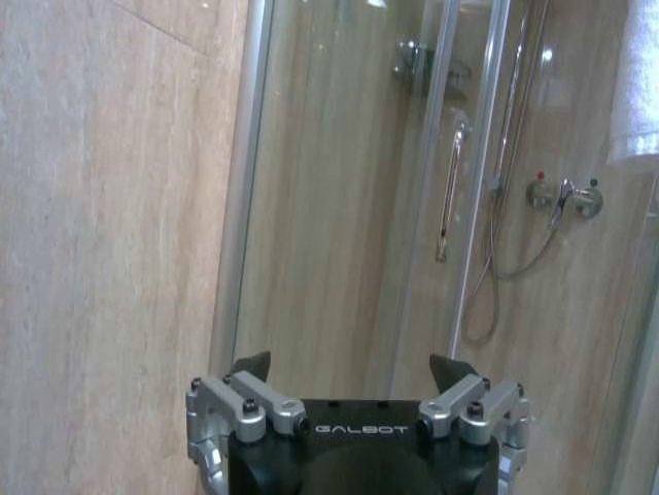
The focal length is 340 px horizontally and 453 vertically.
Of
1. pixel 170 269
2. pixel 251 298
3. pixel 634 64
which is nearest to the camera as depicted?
pixel 170 269

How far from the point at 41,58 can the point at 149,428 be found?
48.3 cm

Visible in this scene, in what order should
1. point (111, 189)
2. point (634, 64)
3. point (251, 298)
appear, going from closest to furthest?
point (111, 189)
point (251, 298)
point (634, 64)

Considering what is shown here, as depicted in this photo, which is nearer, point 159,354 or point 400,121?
point 400,121

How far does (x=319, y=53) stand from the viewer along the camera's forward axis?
0.628m

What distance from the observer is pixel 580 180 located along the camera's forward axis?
1032mm

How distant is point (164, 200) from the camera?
1.945ft

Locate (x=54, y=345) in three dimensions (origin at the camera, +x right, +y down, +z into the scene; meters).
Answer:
(-0.413, 0.107, 0.493)

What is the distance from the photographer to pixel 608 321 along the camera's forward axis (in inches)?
38.81

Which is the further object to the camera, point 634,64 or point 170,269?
point 634,64

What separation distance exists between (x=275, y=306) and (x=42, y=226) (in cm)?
36.7

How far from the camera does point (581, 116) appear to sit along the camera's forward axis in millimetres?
1035

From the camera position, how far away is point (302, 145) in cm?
63.0

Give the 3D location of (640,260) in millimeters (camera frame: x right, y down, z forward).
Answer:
(877, 24, 950)

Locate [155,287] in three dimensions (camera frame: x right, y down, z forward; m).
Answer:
(-0.319, 0.051, 0.603)

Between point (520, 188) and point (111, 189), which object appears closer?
point (111, 189)

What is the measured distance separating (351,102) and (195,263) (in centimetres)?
37.7

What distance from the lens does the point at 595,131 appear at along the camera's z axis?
1017 millimetres

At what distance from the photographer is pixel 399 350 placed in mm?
529

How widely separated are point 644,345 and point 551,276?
26.0 centimetres

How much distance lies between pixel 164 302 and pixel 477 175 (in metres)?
0.564

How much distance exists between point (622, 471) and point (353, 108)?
43.79 inches

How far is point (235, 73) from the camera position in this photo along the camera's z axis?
673mm
